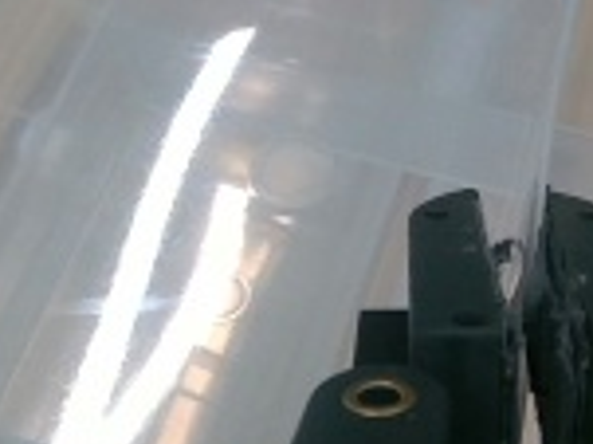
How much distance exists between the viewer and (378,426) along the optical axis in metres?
0.073

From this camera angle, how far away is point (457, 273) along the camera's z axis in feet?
0.318

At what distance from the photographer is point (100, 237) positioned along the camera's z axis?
33.1 cm

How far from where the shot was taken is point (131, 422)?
0.296 meters

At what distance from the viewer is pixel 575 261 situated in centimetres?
9.2

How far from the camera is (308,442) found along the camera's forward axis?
0.072m

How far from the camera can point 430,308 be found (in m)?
0.089

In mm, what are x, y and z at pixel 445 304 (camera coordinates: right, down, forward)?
(16, 9, 89)

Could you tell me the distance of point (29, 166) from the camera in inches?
13.80

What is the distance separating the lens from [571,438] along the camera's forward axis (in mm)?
83
